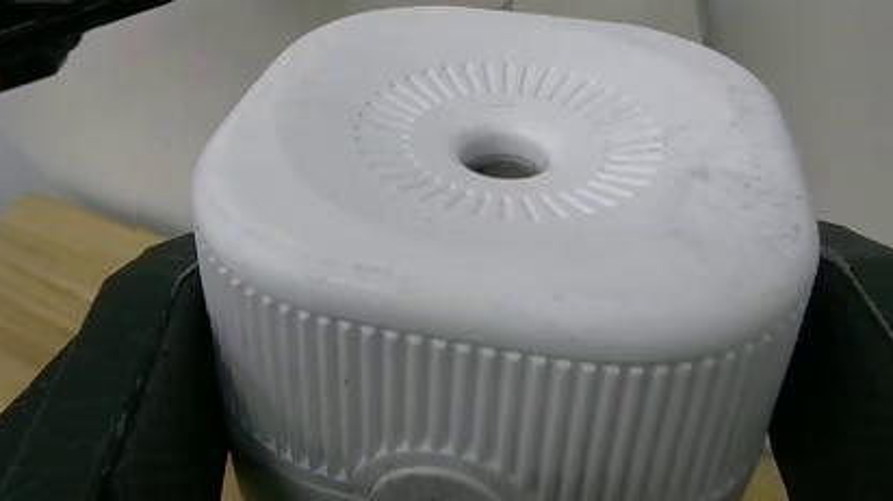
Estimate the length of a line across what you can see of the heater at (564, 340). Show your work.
Physical size ≈ 5.0 cm
Edge pixels: (213, 340), (796, 340)
Apparent size = 796 - 213 = 583 px
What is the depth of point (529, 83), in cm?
9.5
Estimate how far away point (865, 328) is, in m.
0.072
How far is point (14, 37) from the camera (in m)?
0.174
